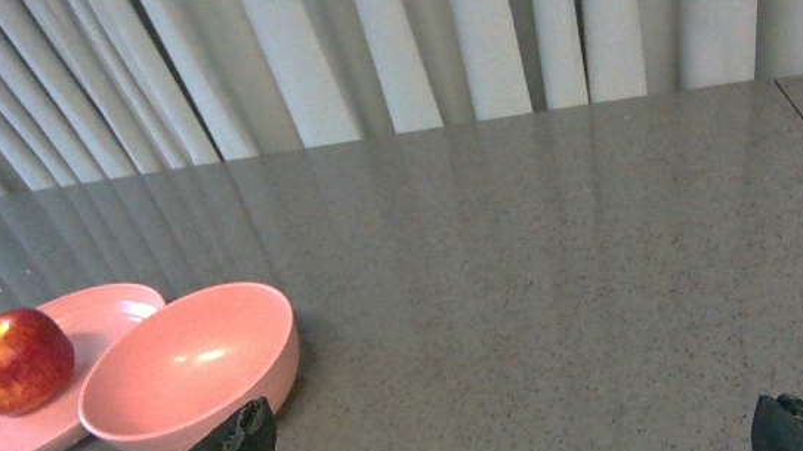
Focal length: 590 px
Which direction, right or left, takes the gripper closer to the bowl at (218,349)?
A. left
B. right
A.
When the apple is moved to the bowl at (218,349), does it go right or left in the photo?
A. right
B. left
A.
